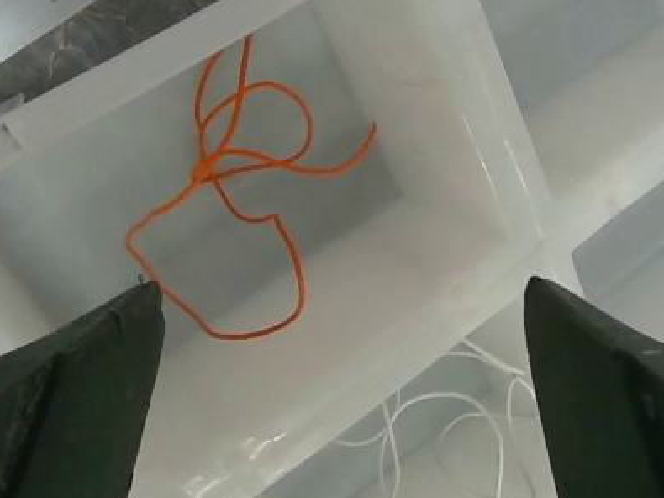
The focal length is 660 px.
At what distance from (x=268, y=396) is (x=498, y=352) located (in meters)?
0.13

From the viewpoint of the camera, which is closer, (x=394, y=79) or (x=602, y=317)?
(x=602, y=317)

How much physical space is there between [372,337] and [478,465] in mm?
130

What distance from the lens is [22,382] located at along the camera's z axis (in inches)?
3.58

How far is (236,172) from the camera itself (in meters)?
0.26

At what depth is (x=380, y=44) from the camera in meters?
0.22

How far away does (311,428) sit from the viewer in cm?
21.0

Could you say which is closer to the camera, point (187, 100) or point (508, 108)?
point (508, 108)

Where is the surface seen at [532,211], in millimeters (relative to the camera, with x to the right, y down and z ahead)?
(69, -13, 224)

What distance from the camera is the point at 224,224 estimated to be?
26.1 centimetres

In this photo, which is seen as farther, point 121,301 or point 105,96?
point 105,96

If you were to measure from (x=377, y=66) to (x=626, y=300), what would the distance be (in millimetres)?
205

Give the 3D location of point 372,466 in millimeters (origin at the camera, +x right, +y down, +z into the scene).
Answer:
(20, 105, 325)

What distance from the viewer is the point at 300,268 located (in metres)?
0.27

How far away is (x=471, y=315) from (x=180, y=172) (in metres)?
0.12

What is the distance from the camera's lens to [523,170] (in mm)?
217

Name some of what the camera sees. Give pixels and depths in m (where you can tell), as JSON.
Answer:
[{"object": "divided tray", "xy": [478, 132], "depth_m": 0.208}, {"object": "orange cable", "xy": [205, 170]}, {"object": "white cable", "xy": [394, 458]}]

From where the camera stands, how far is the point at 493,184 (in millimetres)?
215
